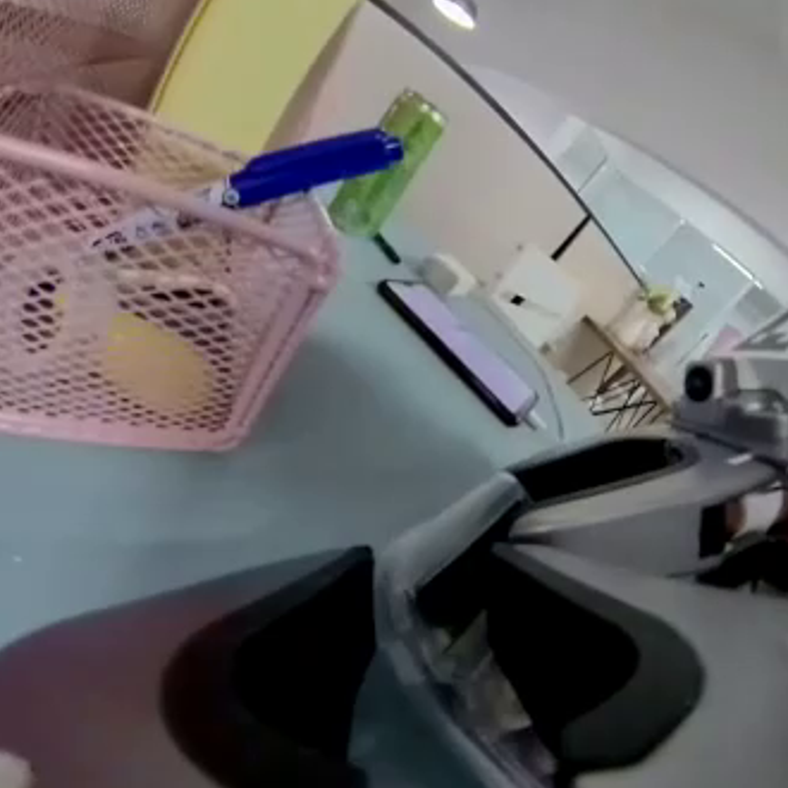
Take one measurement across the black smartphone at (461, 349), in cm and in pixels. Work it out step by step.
Physical size ~ 15.2 cm
Endpoints: (393, 280), (526, 414)
Size in the image = sqrt((526 - 393)**2 + (414 - 280)**2) = 189 px
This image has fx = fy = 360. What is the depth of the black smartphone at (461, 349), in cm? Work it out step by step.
Distance = focal length * physical size / size in the image = 360 * 15.2 / 189 = 29.0 cm
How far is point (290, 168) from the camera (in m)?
0.088
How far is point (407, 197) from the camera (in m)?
0.624
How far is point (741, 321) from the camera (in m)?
3.606
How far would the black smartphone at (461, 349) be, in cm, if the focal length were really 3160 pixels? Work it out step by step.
Distance = focal length * physical size / size in the image = 3160 * 15.2 / 189 = 254.1 cm
